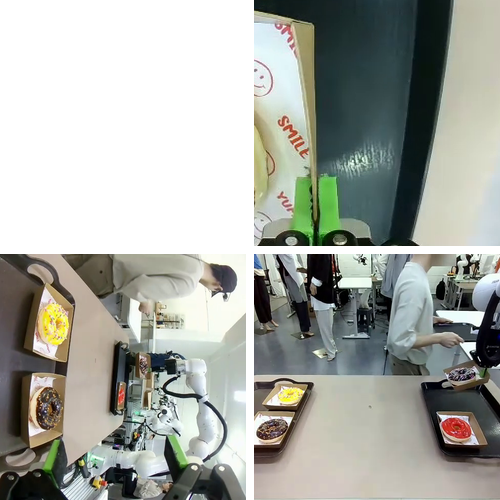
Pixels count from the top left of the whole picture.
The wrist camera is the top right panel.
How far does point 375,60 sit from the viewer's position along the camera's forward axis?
27.5 centimetres

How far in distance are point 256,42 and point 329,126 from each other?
18.2cm

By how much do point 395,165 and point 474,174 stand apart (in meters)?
0.09

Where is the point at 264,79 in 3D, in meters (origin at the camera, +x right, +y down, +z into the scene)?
(-0.042, -0.016, 0.130)

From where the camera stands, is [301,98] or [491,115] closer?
[301,98]

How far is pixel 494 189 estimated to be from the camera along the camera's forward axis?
1.59m

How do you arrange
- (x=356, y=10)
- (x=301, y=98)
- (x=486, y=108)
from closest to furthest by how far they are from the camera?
(x=301, y=98) → (x=356, y=10) → (x=486, y=108)

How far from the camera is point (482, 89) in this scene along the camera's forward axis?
0.31 m

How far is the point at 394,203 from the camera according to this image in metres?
0.36

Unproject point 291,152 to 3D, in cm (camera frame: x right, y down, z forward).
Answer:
(-3.5, 1.3, 14.6)

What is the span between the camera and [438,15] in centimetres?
24.3

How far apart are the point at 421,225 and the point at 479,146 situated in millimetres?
118

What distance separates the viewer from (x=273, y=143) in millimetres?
144

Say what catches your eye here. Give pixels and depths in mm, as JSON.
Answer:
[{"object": "tray", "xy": [358, 5], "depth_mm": 250}]

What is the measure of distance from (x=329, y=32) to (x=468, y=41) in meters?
0.11

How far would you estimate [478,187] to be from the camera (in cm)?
37.3

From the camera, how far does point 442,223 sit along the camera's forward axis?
39.8 centimetres

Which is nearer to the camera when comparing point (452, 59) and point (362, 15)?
point (362, 15)
